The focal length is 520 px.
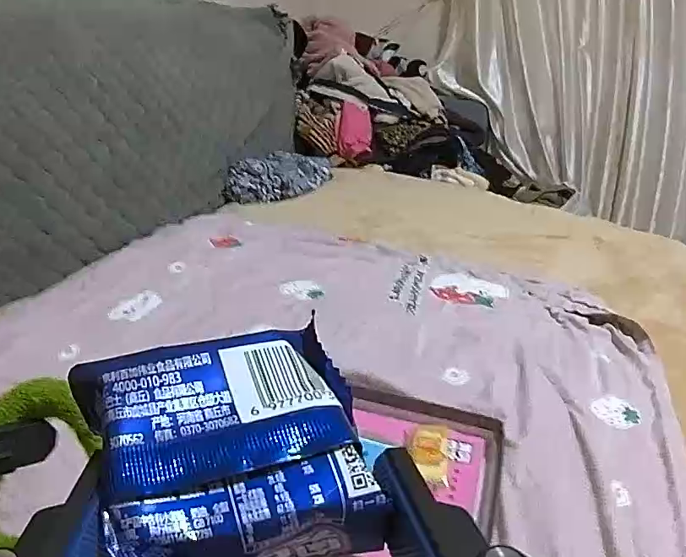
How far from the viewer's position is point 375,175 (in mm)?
1786

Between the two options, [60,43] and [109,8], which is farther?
[109,8]

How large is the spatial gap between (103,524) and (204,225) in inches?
41.27

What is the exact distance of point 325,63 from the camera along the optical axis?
1.96m

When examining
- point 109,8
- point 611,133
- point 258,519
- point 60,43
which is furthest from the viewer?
point 611,133

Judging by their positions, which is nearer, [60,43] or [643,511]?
[643,511]

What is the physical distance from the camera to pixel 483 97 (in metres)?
2.47

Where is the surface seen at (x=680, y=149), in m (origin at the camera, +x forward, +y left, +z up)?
(2.269, -1.813, 0.707)

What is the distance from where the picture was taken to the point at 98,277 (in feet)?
2.70

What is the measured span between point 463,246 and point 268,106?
86.1 centimetres

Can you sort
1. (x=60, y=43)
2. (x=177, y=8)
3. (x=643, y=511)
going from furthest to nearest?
(x=177, y=8)
(x=60, y=43)
(x=643, y=511)

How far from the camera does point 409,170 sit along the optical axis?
1.98 m

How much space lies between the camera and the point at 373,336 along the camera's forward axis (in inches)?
29.14

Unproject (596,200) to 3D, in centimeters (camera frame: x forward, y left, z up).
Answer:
(250.8, -135.9, 43.0)

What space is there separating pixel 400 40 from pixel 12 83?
7.412 ft

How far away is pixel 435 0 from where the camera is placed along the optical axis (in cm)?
246.8

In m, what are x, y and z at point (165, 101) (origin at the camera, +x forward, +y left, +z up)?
(1.166, 0.418, 0.442)

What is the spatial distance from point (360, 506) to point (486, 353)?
653 mm

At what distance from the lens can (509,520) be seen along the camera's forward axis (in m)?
0.44

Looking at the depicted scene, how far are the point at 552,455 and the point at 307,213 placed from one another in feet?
3.06

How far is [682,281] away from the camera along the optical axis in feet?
3.72

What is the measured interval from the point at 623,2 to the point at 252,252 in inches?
95.14

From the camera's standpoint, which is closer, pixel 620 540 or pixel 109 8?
pixel 620 540
